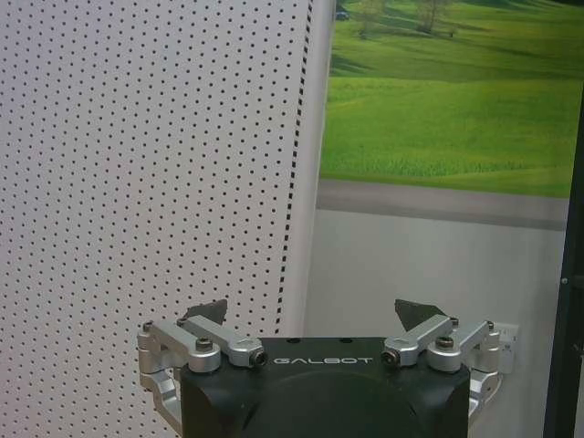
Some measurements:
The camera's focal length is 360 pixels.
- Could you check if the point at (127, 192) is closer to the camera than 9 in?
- no
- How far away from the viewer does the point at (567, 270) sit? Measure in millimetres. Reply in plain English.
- The point at (567, 270) has a depth from the camera of 802 mm.
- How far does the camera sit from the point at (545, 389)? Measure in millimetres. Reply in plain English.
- Looking through the camera, the point at (545, 389) is about 927 mm away.
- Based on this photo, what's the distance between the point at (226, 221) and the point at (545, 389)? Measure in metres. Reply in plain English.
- The real-world distance between the point at (226, 221) and the point at (545, 389) is approximately 0.971 m.
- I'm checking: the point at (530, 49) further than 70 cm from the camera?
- yes
